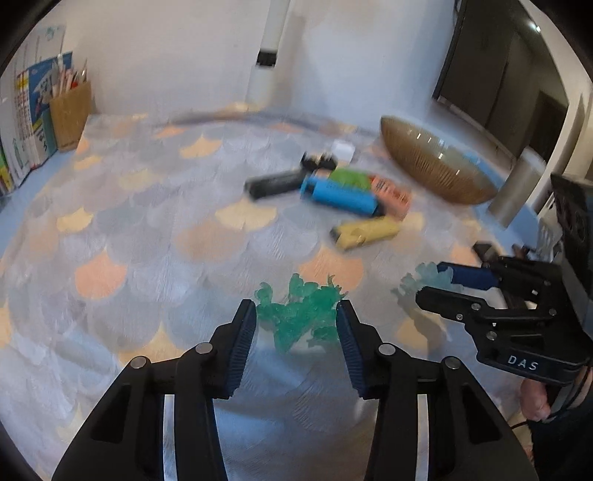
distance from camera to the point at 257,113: 0.312 m
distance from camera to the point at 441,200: 0.324 m
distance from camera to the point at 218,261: 0.160 m
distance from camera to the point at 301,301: 0.127 m
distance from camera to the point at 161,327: 0.117 m
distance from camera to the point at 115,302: 0.116 m
